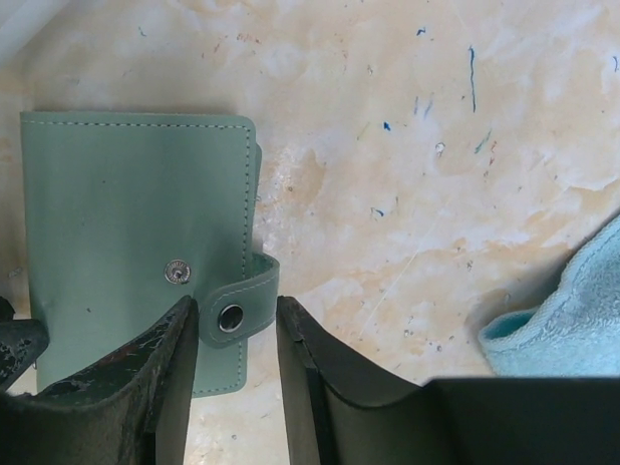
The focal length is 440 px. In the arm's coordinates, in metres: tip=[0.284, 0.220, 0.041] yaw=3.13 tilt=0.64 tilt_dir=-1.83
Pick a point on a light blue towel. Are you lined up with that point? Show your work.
Light blue towel: pixel (599, 331)
Where the gripper would land, going straight down: (238, 303)
Offset right in the picture ≈ 0.156 m
Offset up in the picture ≈ -0.023 m
Picture right, in the arm's axes = (cos(yaw), sin(yaw)) = (cos(3.13), sin(3.13)) = (-1.000, 0.012)
Picture up, in the arm's axes = (-sin(yaw), cos(yaw)) = (-0.012, -1.000)
Move = offset right × picture right + offset up × picture up = 0.156 × (-1.000, 0.012) + (-0.023) × (-0.012, -1.000) = (-0.156, 0.025) m
New position = tip + move = (0.284, 0.220) + (-0.156, 0.025) = (0.128, 0.245) m
Length of the move = √((-0.156)² + 0.025²) = 0.158 m
Lined up (within 0.02 m)? 0.158 ≥ 0.02, so no
